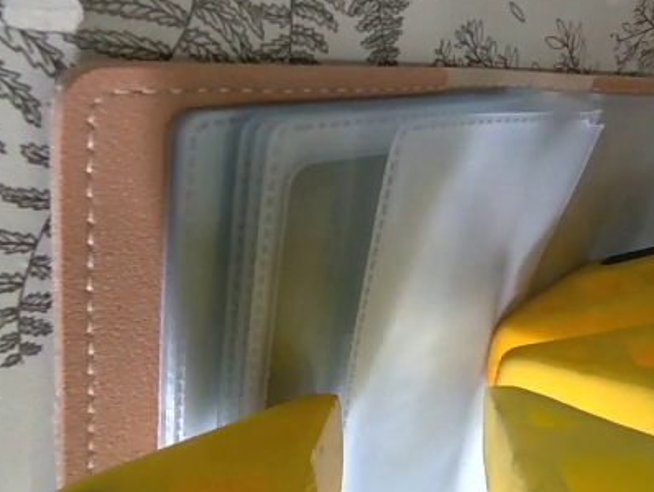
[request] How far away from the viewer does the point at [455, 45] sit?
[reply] 4.1 inches.
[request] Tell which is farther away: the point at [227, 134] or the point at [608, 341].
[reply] The point at [608, 341].
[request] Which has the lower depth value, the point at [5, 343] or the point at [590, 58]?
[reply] The point at [5, 343].
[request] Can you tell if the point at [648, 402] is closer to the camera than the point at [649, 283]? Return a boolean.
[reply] True
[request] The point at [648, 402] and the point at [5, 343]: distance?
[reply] 3.5 inches.
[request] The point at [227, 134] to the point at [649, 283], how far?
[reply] 3.9 inches.
